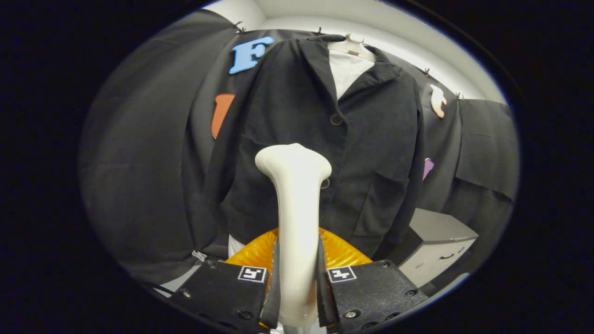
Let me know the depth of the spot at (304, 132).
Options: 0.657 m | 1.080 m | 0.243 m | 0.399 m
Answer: 0.243 m
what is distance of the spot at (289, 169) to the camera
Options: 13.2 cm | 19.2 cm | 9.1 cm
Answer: 13.2 cm
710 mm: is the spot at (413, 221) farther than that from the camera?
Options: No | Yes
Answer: No
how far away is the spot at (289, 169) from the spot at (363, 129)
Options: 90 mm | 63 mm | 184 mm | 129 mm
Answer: 184 mm
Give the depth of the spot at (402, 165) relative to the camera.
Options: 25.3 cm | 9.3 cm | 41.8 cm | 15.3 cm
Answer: 25.3 cm
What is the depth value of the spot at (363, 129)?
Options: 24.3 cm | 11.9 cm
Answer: 24.3 cm
